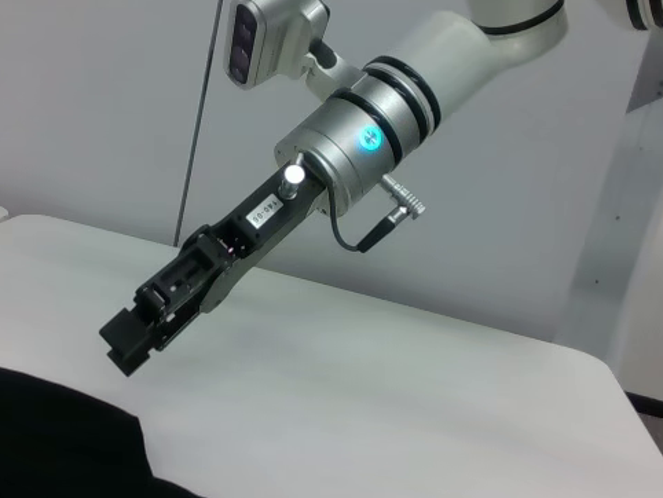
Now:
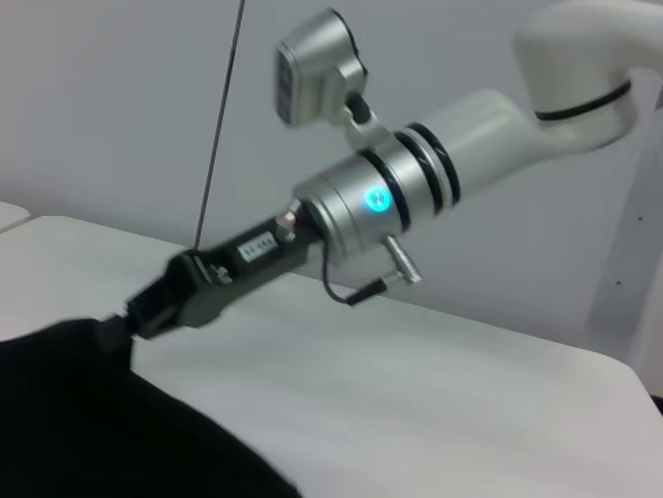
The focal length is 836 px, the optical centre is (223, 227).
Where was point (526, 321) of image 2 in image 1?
[504, 316]
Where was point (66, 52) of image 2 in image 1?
[44, 51]
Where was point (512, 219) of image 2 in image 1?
[489, 215]
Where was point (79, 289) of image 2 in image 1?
[57, 287]
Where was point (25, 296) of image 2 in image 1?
[3, 294]
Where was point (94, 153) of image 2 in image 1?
[73, 151]
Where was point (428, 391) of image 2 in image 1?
[407, 385]
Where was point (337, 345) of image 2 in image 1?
[317, 341]
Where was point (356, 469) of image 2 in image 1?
[335, 462]
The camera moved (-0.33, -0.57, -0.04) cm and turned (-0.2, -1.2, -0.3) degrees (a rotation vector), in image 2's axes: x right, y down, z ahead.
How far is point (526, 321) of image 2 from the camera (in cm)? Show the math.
Match in image 1: (504, 316)
Lens distortion: small
Corrected for the turn = (504, 316) rotated by (0.2, 1.2, 0.3) degrees = (523, 315)
Parallax in y = 315 - 321 = -6 px, too small to triangulate
Depth by eye: about 83.3 cm
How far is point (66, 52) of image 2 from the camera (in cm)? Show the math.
Match in image 1: (44, 51)
Lens distortion: small
Corrected for the turn = (44, 51) rotated by (0.2, 1.2, 0.3) degrees = (63, 48)
Parallax in y = 48 - 52 = -4 px, too small to triangulate
Depth by eye: about 86.4 cm
